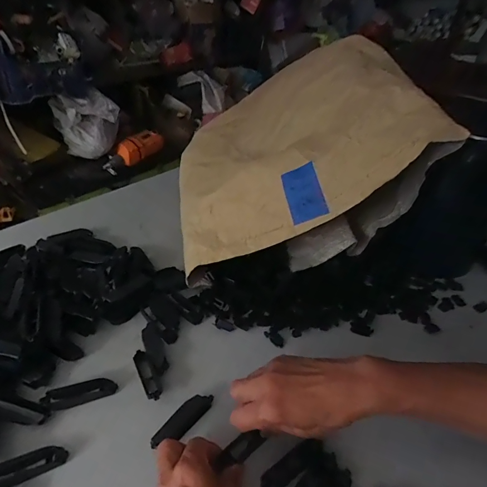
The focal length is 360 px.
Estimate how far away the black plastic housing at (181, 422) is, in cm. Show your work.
Endpoints: (206, 395), (154, 448)
Actual span: about 7.8 cm
Apparent span = sqrt((206 - 154)^2 + (448 - 395)^2) = 74 px
Distance = focal length * actual span / apparent span = 360 * 7.8 / 74 = 37.9 cm
